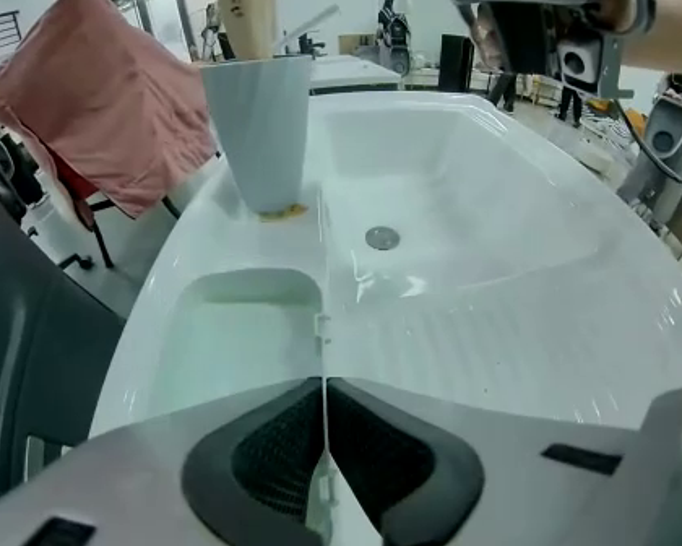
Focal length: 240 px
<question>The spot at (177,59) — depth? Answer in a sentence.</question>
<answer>In camera coordinates, the spot at (177,59) has a depth of 18.7 inches.</answer>
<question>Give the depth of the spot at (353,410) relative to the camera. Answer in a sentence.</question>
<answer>Along the camera's viewing axis, the spot at (353,410) is 3.0 inches out.</answer>
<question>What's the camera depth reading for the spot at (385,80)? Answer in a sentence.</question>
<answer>In camera coordinates, the spot at (385,80) has a depth of 28.7 inches.</answer>
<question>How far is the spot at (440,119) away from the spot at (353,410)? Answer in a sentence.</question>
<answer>The direct distance between the spot at (440,119) and the spot at (353,410) works out to 20.2 inches.</answer>
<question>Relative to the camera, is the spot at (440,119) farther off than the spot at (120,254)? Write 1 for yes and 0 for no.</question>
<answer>0</answer>
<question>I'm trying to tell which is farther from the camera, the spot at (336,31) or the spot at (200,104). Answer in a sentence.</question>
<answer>Of the two, the spot at (336,31) and the spot at (200,104), the farther is the spot at (336,31).</answer>
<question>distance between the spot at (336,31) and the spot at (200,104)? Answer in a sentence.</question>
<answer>distance from the spot at (336,31) to the spot at (200,104) is roughly 159.1 inches</answer>
